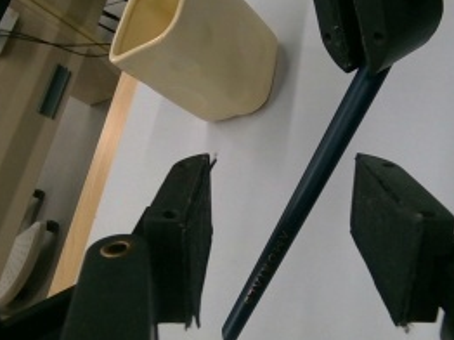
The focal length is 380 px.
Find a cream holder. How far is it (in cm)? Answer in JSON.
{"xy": [194, 45], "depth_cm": 25.2}
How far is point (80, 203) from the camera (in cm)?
50.5
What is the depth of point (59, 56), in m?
1.420
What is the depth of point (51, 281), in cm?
159.6
